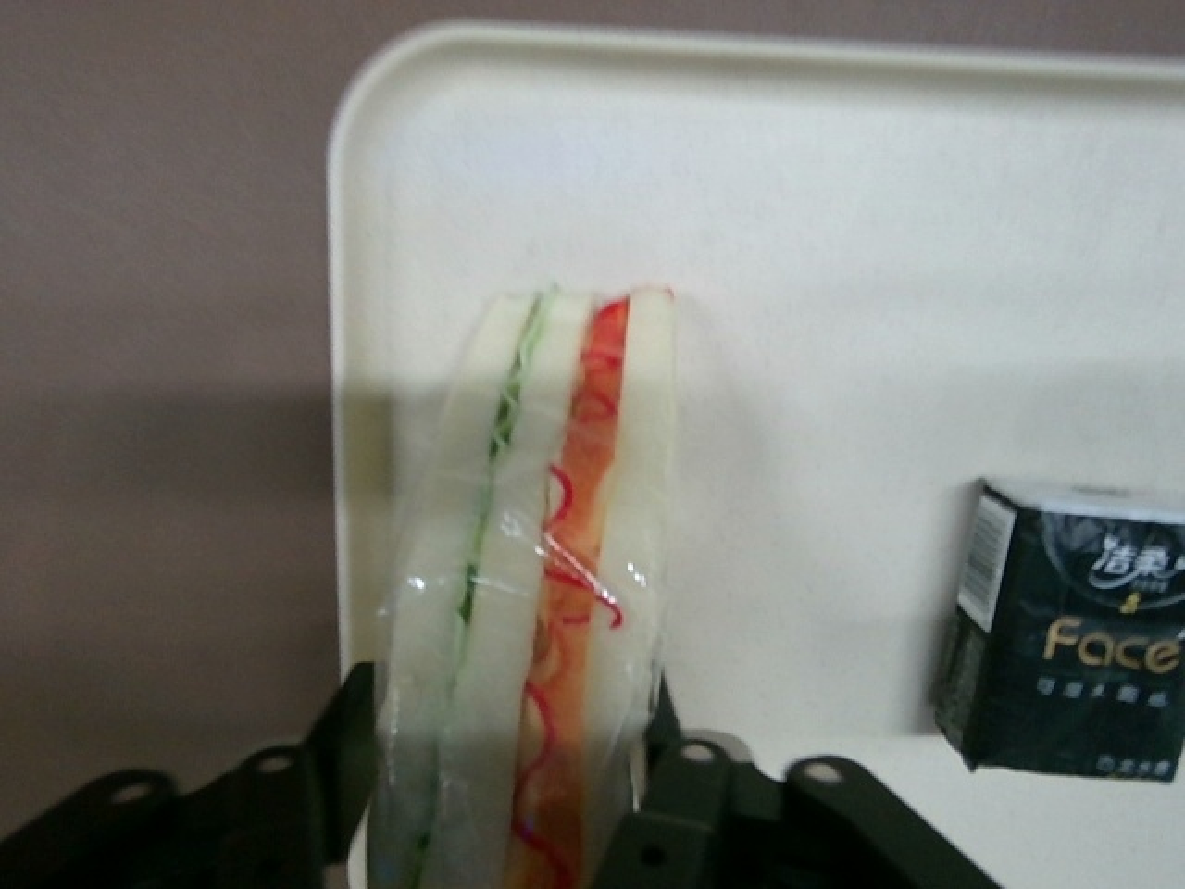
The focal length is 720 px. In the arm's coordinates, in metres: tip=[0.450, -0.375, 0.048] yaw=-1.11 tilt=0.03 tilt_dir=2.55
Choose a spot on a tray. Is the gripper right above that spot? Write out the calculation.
Tray: pixel (834, 278)
Where the gripper would land: (544, 683)
Error right in the image ≈ 0.072 m
Error up in the image ≈ 0.091 m
Image right, in the arm's axes = (cos(yaw), sin(yaw)) = (cos(-1.11), sin(-1.11)) = (0.445, -0.896)
Image up, in the arm's axes = (-sin(yaw), cos(yaw)) = (0.896, 0.445)
Move = error right × image right + error up × image up = 0.072 × (0.445, -0.896) + 0.091 × (0.896, 0.445) = (0.114, -0.024) m
Target = tip + move = (0.450, -0.375) + (0.114, -0.024) = (0.564, -0.399) m
Length of the move = √(0.114² + (-0.024)²) = 0.116 m
Lined up (within 0.02 m)? 0.116 ≥ 0.02, so no
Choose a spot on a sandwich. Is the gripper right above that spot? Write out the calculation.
Sandwich: pixel (528, 591)
Where the gripper would land: (544, 683)
Error right in the image ≈ 0.000 m
Error up in the image ≈ 0.031 m
Image right, in the arm's axes = (cos(yaw), sin(yaw)) = (cos(-1.11), sin(-1.11)) = (0.445, -0.896)
Image up, in the arm's axes = (-sin(yaw), cos(yaw)) = (0.896, 0.445)
Move = error right × image right + error up × image up = 0.000 × (0.445, -0.896) + 0.031 × (0.896, 0.445) = (0.028, 0.014) m
Target = tip + move = (0.450, -0.375) + (0.028, 0.014) = (0.478, -0.361) m
Length of the move = √(0.028² + 0.014²) = 0.031 m
Lined up (within 0.02 m)? 0.031 ≥ 0.02, so no
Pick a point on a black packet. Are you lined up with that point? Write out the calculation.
Black packet: pixel (1065, 630)
Where the gripper would land: (544, 683)
Error right in the image ≈ 0.127 m
Error up in the image ≈ 0.005 m
Image right, in the arm's axes = (cos(yaw), sin(yaw)) = (cos(-1.11), sin(-1.11)) = (0.445, -0.896)
Image up, in the arm's axes = (-sin(yaw), cos(yaw)) = (0.896, 0.445)
Move = error right × image right + error up × image up = 0.127 × (0.445, -0.896) + 0.005 × (0.896, 0.445) = (0.061, -0.112) m
Target = tip + move = (0.450, -0.375) + (0.061, -0.112) = (0.511, -0.487) m
Length of the move = √(0.061² + (-0.112)²) = 0.128 m
Lined up (within 0.02 m)? 0.128 ≥ 0.02, so no
